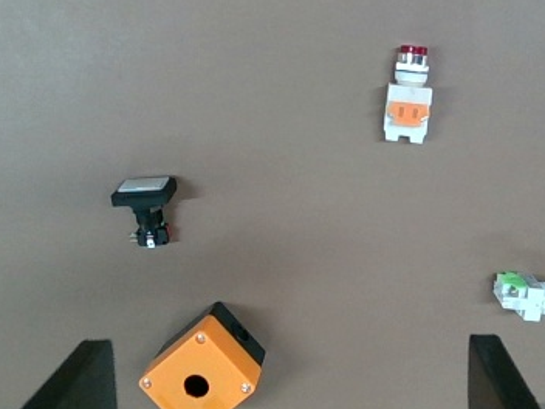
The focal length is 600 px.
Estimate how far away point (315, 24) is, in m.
0.53
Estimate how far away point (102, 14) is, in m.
0.53
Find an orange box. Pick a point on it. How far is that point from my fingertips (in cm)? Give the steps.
Where the fingertips would meet: pixel (295, 351), depth ≈ 16.4 cm
Orange box: pixel (202, 374), depth ≈ 50.4 cm
Ahead = object depth − fingertip depth = 50.4 − 16.4 = 34.0 cm
Right of the fingertips ≈ -10.0 cm
Down from the fingertips ≈ 14.8 cm
Straight-line distance = √(ahead² + right² + down²) = √(34.0² + (-10.0)² + 14.8²) = 38.4 cm
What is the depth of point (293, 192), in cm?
55.0
